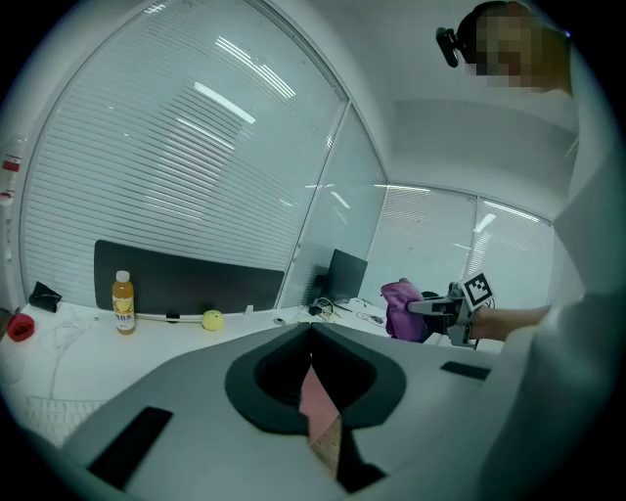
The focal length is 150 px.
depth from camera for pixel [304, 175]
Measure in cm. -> Roughly 76.3cm
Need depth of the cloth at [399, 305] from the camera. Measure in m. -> Roughly 0.310m
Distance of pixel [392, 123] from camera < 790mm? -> No
